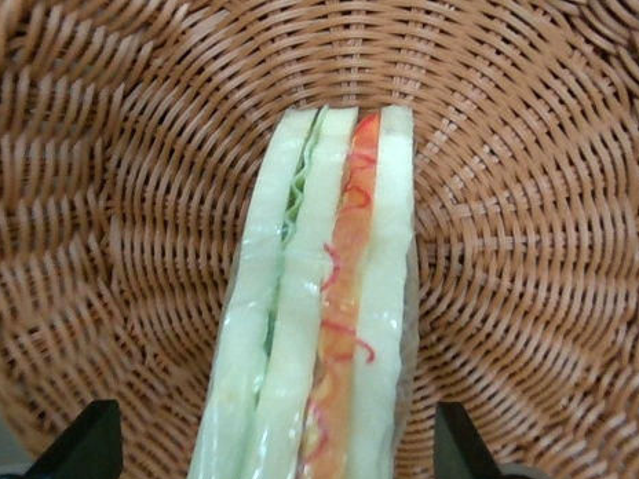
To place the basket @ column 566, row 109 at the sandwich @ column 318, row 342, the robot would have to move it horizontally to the left in the image.
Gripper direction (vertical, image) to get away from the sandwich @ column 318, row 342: down.
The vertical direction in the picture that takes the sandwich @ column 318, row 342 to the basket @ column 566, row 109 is up.
